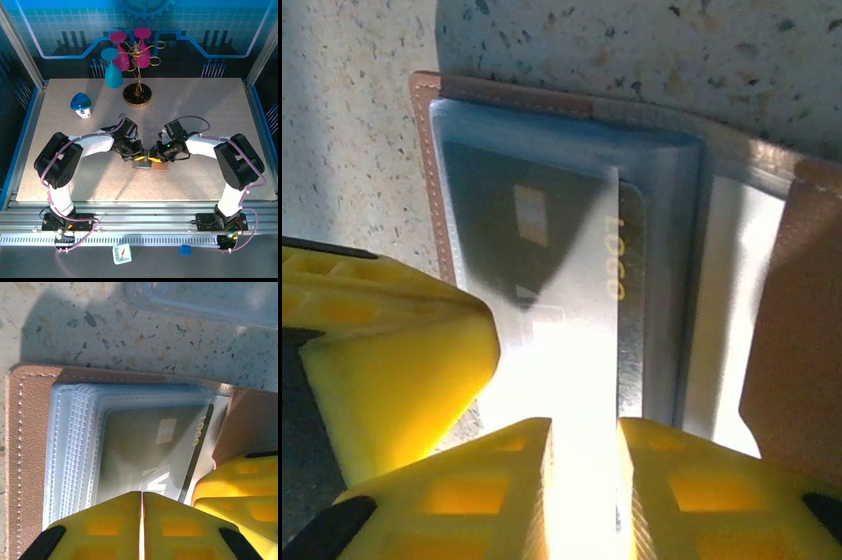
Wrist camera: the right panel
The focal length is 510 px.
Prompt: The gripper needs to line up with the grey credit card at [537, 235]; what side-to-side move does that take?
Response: Left: 0.009 m

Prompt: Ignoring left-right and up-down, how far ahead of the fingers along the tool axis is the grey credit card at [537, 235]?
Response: ~0.021 m

